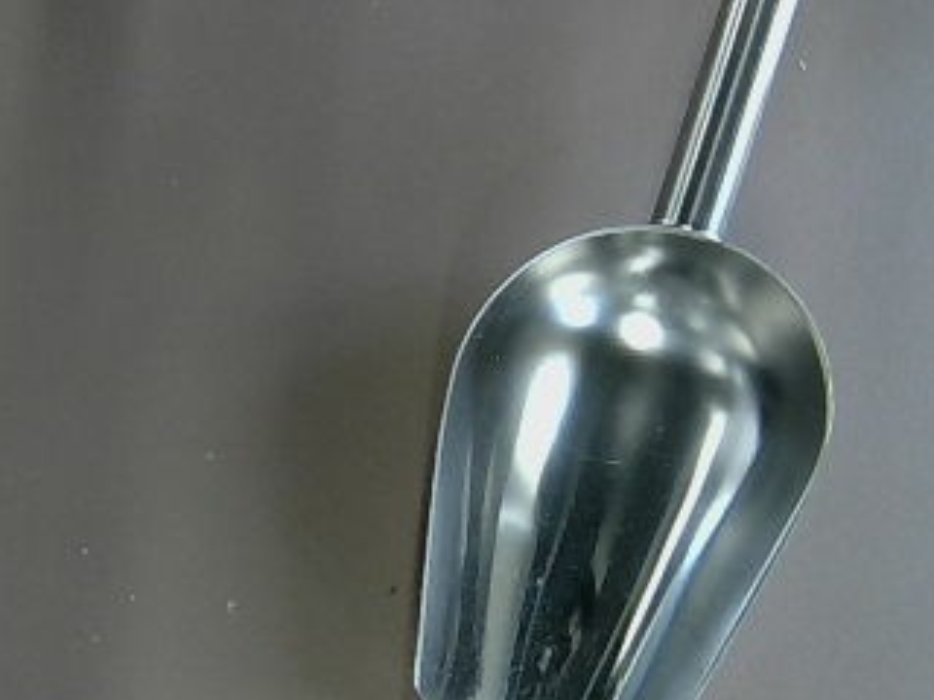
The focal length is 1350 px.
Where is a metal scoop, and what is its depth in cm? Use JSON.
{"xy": [637, 398], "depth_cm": 35.5}
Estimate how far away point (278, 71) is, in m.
0.383
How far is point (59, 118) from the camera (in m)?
0.381
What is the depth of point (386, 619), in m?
0.377
